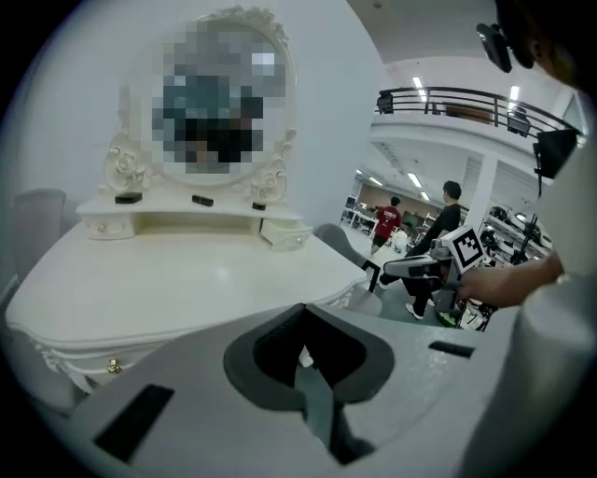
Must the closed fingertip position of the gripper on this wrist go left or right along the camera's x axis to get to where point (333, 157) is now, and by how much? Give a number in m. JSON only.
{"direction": "right", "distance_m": 0.163}

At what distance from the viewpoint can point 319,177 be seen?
0.689 m

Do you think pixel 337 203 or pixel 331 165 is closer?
pixel 331 165

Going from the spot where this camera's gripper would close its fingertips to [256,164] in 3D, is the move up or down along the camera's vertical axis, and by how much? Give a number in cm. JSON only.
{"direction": "up", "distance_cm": 31.7}

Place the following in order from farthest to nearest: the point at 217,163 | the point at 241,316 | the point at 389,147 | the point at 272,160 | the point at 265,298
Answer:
the point at 389,147 > the point at 272,160 > the point at 217,163 > the point at 265,298 > the point at 241,316

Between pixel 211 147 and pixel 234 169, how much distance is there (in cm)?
10.8

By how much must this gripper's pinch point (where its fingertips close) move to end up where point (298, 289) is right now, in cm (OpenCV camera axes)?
(-1.5, 7.1, 20.2)

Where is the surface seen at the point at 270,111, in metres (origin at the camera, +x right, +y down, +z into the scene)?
(-0.111, -0.458, 0.412)

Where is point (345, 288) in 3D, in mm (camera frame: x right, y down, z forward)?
(124, 148, 368)

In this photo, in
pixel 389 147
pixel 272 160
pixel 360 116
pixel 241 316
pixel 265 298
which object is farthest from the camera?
pixel 389 147

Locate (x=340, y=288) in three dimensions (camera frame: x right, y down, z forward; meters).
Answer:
(0.107, 0.140, 0.357)

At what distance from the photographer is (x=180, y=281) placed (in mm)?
222

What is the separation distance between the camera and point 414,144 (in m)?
1.907

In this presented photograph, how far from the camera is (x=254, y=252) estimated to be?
402mm

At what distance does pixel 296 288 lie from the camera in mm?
312

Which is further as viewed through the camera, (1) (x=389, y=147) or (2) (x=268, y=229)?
(1) (x=389, y=147)

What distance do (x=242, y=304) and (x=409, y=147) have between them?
370.3 centimetres

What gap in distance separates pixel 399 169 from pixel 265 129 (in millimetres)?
4670

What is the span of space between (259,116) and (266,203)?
33.6 cm

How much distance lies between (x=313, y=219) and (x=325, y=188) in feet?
0.621

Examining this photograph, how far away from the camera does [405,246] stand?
437.2 cm

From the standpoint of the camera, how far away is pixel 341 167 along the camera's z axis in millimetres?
748

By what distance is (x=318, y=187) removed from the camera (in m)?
0.714

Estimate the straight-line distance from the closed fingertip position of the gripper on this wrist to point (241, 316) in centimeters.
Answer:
17.1

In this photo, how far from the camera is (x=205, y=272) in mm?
271

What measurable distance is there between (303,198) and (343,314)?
2.134ft

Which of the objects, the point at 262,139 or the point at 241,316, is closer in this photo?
the point at 241,316
